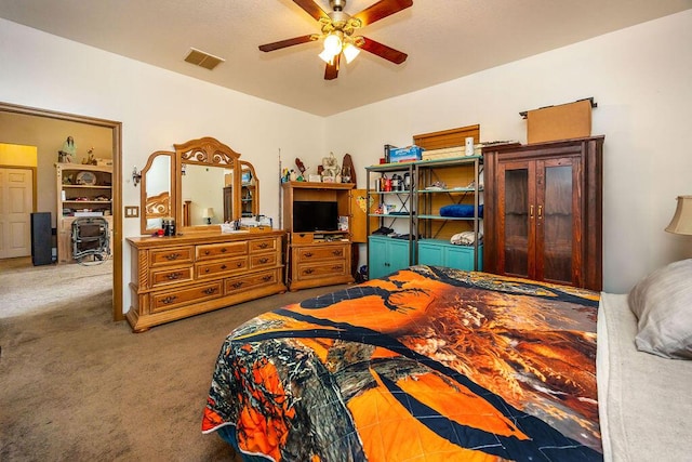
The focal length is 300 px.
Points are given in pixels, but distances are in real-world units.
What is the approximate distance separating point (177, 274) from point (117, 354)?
0.89 meters

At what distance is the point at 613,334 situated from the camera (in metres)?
1.19

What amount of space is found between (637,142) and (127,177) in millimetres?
4894

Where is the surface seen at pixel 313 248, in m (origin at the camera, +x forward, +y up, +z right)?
(4.24, -0.25, -0.47)

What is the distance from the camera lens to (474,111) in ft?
11.4

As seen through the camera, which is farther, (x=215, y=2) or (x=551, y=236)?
(x=551, y=236)

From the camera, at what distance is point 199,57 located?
3.08 metres

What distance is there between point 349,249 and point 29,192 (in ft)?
23.0

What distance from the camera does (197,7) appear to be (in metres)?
2.28

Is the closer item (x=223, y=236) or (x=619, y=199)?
(x=619, y=199)

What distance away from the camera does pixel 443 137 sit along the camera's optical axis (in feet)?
12.4

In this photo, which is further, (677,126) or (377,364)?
(677,126)

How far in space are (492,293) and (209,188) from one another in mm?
3446

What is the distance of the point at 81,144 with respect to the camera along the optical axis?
650cm

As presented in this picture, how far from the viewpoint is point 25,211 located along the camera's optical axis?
6.25m

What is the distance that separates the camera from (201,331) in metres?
2.84

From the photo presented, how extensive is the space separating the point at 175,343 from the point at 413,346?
7.79 ft

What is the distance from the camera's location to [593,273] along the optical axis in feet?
8.07

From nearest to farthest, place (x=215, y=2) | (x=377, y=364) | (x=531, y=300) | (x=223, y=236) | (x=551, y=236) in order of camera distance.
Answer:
(x=377, y=364), (x=531, y=300), (x=215, y=2), (x=551, y=236), (x=223, y=236)

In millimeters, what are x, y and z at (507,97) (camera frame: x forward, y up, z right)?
(3217, 1432, 1741)

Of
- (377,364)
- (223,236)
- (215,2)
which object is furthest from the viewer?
(223,236)

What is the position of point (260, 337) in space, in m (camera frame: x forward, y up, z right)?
(1.19, -0.42, -0.34)

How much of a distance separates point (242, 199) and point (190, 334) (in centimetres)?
194
